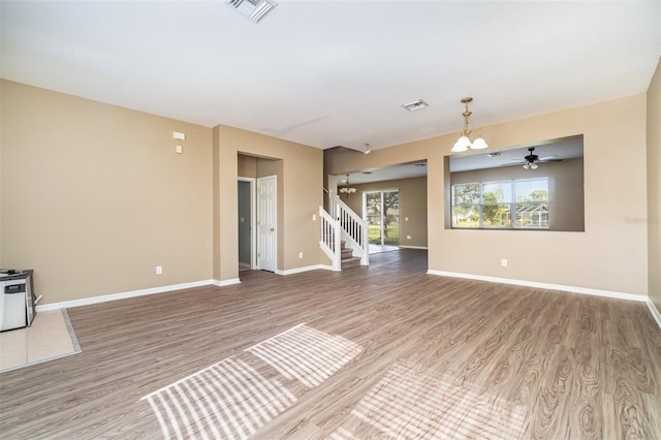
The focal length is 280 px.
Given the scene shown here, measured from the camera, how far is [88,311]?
3.65 metres

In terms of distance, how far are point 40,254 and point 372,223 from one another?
33.3 feet

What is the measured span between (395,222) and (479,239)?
616 centimetres

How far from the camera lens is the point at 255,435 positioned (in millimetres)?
1538

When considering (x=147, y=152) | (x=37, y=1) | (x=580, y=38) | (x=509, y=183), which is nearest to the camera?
(x=37, y=1)

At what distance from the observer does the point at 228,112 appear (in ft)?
14.7

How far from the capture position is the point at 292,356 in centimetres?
243

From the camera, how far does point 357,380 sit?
206 cm

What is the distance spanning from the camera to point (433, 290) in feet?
15.0

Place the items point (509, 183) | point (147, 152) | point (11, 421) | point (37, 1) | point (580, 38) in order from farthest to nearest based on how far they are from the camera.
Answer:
1. point (509, 183)
2. point (147, 152)
3. point (580, 38)
4. point (37, 1)
5. point (11, 421)

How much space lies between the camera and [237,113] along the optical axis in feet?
14.8

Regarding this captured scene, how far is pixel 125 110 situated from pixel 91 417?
423cm

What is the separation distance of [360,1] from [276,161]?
4299mm

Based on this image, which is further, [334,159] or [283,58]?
[334,159]

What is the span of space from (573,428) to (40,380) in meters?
3.60

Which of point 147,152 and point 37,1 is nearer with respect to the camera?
point 37,1

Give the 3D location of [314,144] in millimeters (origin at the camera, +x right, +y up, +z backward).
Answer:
(-373, 1769, -6480)

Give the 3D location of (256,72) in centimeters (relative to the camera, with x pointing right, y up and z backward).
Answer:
(-87, 173, -328)

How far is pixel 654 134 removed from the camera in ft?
11.0

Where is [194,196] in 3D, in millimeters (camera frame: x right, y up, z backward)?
(-2457, 420, -5031)

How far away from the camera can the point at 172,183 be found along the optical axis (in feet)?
15.6

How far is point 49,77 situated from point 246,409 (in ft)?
14.6

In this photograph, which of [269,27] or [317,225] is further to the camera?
[317,225]
